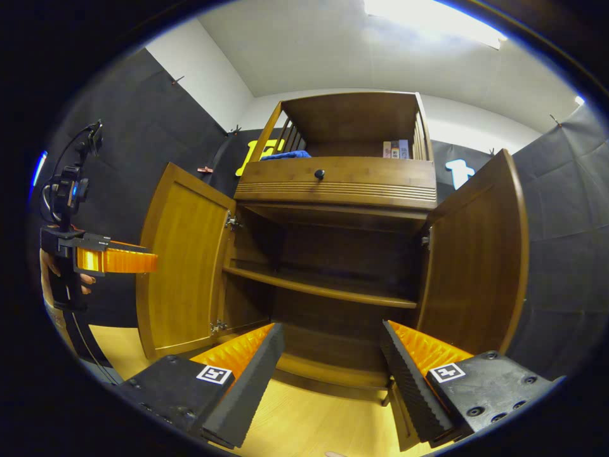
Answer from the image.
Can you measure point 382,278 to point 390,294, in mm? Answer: 224 mm
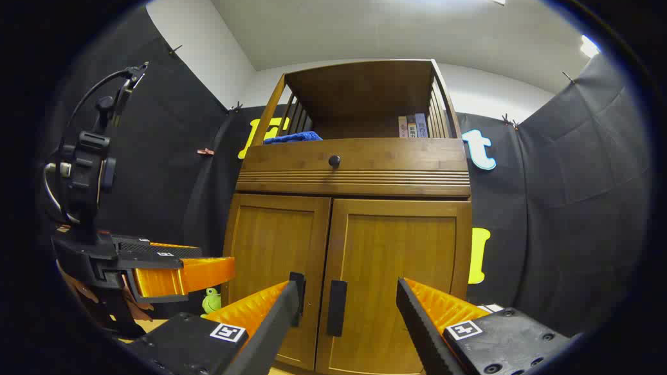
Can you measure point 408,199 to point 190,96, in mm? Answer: 1324 mm
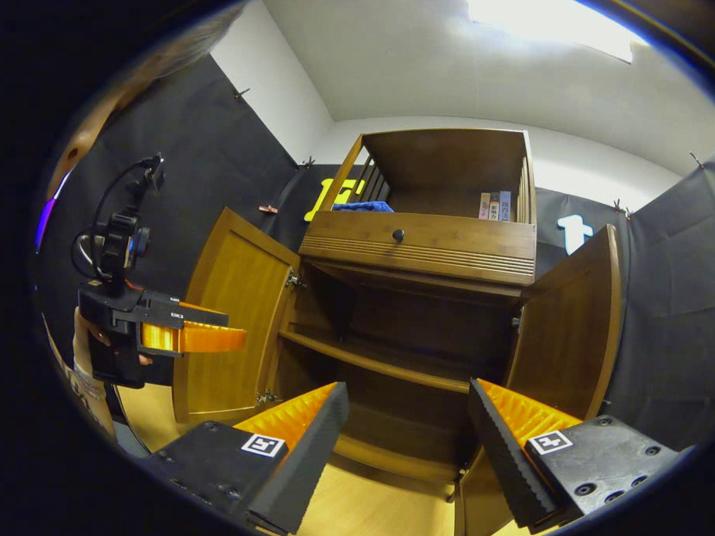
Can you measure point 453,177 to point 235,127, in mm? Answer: 1130 mm
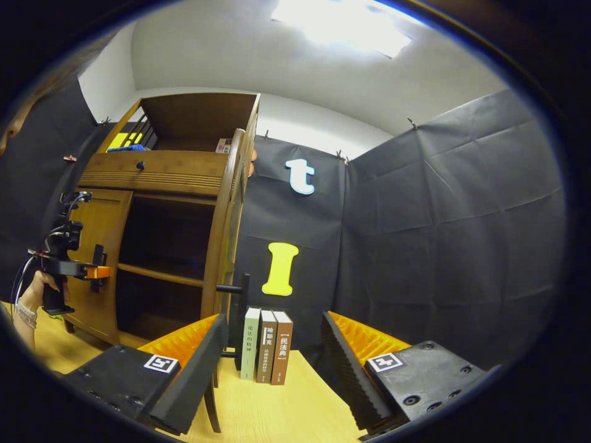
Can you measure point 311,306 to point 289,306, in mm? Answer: 128 mm
